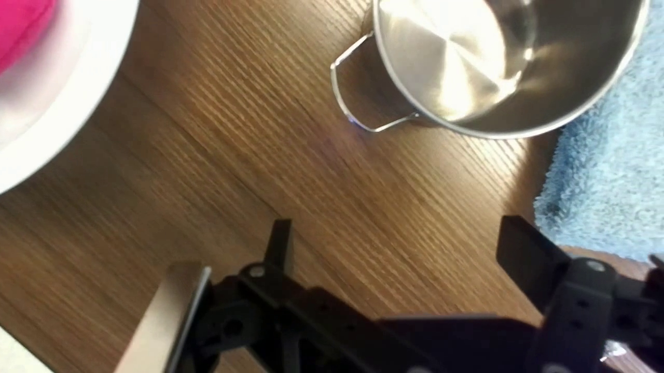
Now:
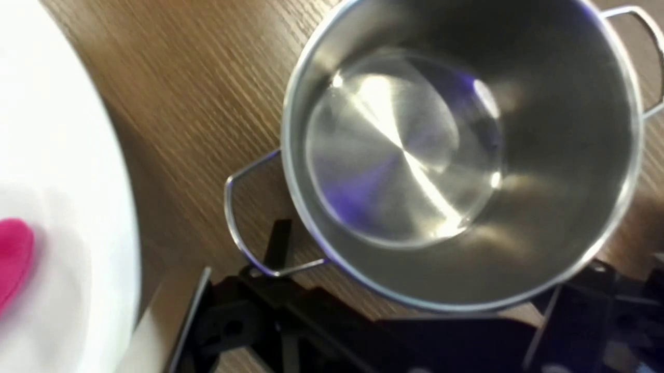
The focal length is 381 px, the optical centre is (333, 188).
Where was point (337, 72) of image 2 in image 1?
out of view
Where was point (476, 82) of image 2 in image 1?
out of view
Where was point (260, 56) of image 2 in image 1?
out of view
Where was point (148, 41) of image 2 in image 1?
out of view
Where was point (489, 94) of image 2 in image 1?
out of view
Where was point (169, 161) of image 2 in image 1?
out of view
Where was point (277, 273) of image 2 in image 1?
on the gripper
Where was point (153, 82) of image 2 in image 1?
out of view
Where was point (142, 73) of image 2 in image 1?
out of view
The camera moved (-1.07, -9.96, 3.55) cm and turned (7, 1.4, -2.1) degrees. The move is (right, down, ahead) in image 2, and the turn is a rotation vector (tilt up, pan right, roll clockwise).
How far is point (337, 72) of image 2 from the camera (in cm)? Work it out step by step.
Same point in image 1: out of view, so can't triangulate
Estimated depth ≈ 15.6 cm
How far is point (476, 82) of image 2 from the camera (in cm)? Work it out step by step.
Same point in image 1: out of view, so can't triangulate
Estimated depth ≈ 15.4 cm
